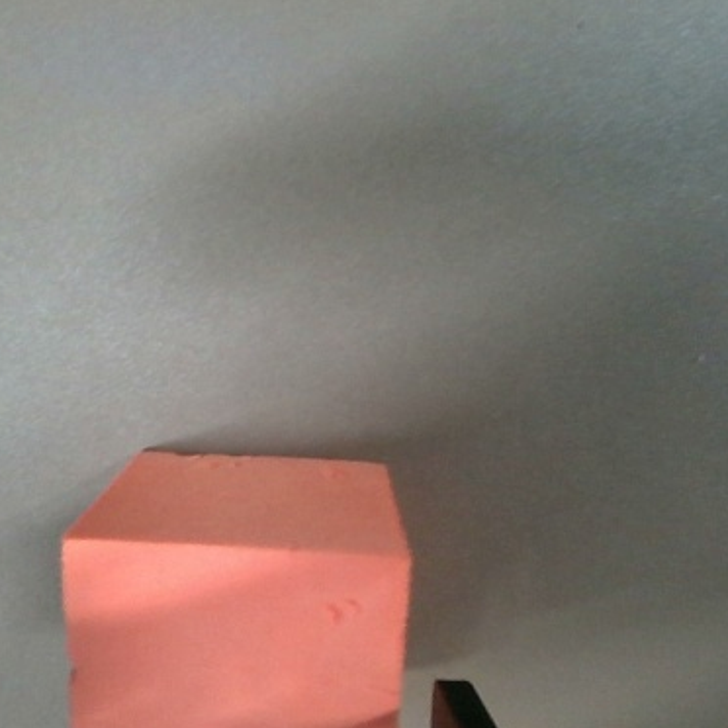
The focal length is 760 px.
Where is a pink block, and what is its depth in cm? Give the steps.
Position in the image: (235, 584)
Edge pixels: (70, 634), (402, 653)
Span in the image = sqrt((402 - 70)**2 + (653 - 634)**2) = 333 px
Real span ~ 6.0 cm
Depth = focal length * real span / span in the image = 760 * 6.0 / 333 = 13.7 cm
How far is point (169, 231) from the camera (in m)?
0.179
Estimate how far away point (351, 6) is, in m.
0.165
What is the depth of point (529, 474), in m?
0.186
